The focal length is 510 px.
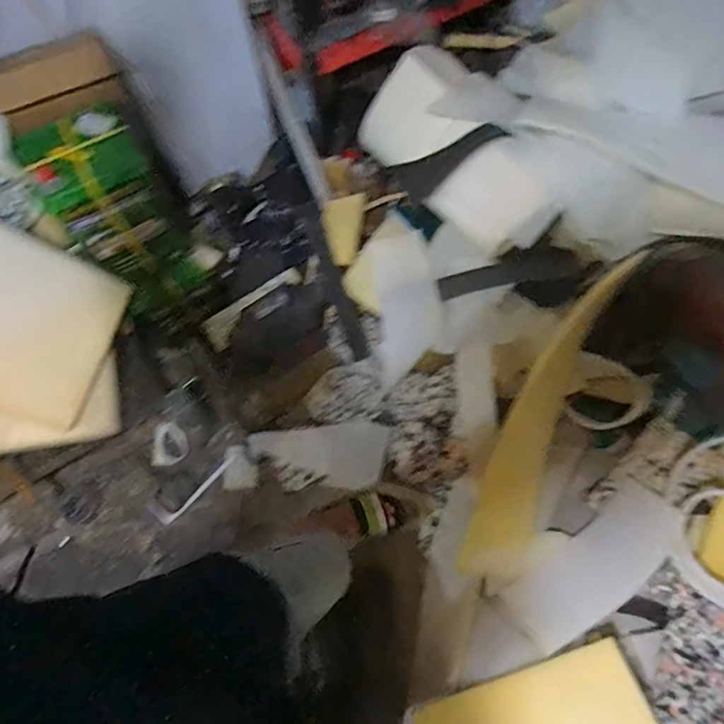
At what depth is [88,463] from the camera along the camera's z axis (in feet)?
4.843

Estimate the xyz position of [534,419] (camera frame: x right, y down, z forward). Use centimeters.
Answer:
(42.7, 14.2, 126.2)

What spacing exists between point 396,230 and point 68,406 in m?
0.940

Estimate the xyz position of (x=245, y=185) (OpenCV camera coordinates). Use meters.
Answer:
(-0.345, -0.524, 1.519)

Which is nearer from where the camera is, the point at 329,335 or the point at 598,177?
the point at 598,177

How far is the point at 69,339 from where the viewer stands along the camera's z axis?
1.143 metres

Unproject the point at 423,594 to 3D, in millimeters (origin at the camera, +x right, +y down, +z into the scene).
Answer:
(154, 580, 1273)

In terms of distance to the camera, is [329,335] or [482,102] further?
[329,335]

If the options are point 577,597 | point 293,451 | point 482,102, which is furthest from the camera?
point 293,451

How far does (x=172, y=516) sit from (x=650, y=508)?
48.09 inches

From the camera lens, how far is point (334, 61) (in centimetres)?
134.8

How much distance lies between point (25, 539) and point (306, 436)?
816 mm

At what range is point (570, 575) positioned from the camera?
45.98 inches

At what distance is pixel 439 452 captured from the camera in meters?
1.322

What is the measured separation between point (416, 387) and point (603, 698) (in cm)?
80.7

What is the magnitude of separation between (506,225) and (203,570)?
1.086 m

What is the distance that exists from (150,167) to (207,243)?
24.0cm

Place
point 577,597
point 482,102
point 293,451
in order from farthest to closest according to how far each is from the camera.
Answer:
point 293,451 > point 482,102 > point 577,597

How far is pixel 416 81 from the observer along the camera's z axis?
1320 mm

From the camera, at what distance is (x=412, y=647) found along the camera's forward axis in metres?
1.234

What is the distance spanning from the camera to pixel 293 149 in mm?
1502

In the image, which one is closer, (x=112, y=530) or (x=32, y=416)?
(x=32, y=416)

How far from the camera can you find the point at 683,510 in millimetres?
1112
